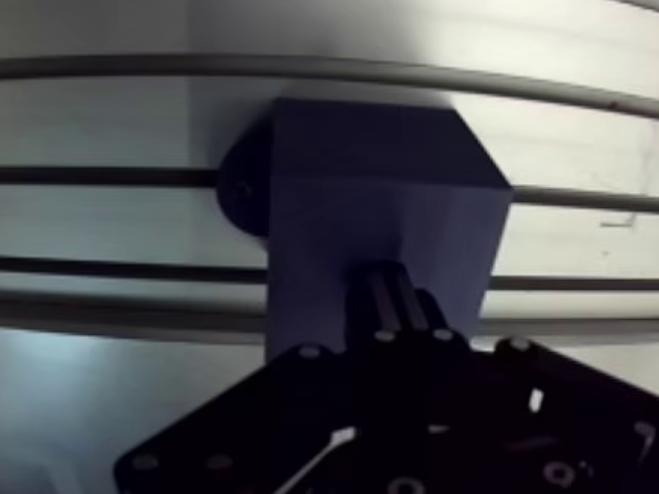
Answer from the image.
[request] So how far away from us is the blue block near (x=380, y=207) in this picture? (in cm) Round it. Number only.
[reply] 17
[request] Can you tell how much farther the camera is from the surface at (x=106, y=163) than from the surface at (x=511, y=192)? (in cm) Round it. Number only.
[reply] 6
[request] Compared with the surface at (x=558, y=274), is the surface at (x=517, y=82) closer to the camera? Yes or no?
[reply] yes
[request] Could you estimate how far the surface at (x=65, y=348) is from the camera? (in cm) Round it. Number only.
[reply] 27
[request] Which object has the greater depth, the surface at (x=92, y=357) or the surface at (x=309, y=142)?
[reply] surface at (x=92, y=357)
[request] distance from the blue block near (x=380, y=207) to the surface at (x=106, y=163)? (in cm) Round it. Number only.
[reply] 13
